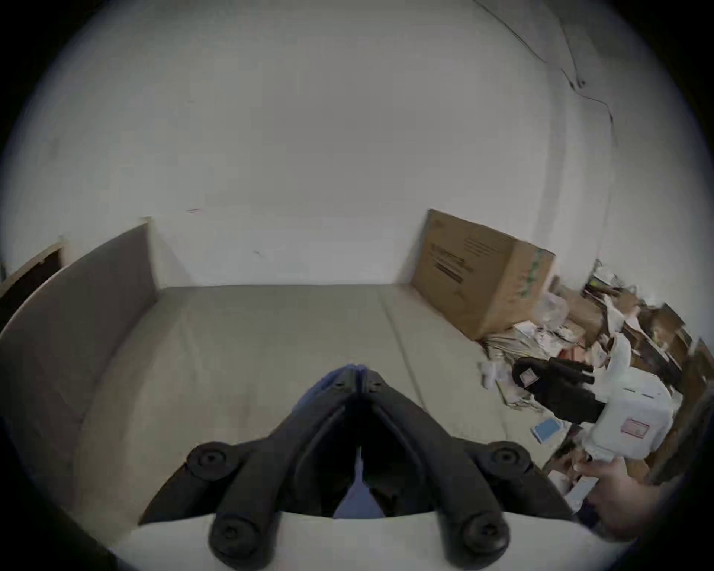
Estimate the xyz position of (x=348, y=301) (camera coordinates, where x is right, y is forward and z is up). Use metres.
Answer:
(-0.042, 1.027, -0.074)

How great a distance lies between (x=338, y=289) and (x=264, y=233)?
18.81 inches

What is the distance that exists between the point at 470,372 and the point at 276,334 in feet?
2.390

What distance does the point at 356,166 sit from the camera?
0.924 meters

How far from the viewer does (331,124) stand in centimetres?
79.1

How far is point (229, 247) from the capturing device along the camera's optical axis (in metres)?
0.887

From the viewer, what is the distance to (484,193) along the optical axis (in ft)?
3.961

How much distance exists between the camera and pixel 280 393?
19.76 inches

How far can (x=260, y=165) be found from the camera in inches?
30.69

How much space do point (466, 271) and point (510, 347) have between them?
15.87 inches

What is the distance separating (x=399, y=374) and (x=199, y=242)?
1039mm

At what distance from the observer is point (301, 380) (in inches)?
21.93

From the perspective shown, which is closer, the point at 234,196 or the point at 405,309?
the point at 234,196

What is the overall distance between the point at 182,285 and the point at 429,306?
4.366ft

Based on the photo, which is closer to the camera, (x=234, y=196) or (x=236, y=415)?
(x=236, y=415)

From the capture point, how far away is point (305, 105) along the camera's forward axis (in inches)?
27.91

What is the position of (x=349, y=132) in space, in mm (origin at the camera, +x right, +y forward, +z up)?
(-36, 835, 731)

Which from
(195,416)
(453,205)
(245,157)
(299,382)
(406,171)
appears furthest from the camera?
(453,205)

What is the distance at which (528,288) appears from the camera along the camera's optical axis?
0.843 m

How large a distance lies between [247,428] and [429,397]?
1.674ft

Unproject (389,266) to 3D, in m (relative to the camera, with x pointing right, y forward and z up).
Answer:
(0.192, 1.245, 0.118)

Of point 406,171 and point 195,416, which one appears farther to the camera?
point 406,171

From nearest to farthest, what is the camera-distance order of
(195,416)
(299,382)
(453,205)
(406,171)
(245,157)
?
(195,416) < (299,382) < (245,157) < (406,171) < (453,205)
